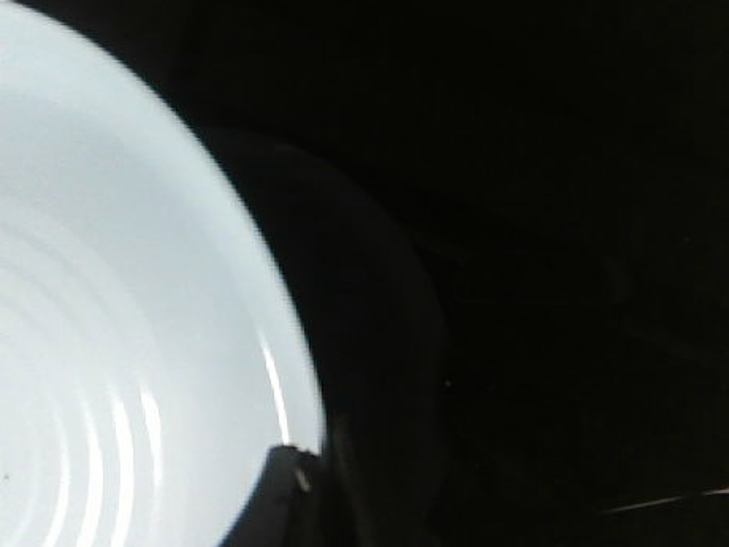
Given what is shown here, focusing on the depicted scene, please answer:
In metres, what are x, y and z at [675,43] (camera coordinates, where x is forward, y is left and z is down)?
(0.178, -0.068, -0.050)

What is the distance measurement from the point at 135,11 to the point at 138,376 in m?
0.110

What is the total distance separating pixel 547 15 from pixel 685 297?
0.070 m

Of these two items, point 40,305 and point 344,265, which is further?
point 344,265

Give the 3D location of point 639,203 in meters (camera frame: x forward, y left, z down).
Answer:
(0.180, -0.061, -0.015)

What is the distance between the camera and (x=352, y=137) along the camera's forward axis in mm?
190

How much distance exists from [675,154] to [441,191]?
0.167ft

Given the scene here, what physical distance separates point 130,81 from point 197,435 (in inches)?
2.38

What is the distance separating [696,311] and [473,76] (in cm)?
7.2

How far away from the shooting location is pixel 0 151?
5.47 inches

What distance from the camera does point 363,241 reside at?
0.186 metres

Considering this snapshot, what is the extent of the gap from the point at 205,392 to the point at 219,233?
2.8cm

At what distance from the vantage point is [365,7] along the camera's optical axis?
0.624 feet

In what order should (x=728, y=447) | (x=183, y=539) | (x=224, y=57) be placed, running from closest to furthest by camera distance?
(x=183, y=539) < (x=728, y=447) < (x=224, y=57)

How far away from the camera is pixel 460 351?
18.6 cm

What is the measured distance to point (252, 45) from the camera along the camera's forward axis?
19.5cm

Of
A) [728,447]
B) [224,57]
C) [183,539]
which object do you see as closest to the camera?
[183,539]

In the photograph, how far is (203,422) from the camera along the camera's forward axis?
0.131 metres

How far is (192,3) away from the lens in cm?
19.9

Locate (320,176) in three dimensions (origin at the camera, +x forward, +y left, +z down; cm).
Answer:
(19.0, 1.1, -2.4)

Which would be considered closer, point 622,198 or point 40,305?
point 40,305

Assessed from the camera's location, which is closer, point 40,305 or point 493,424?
point 40,305

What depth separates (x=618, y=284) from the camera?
18.0 centimetres
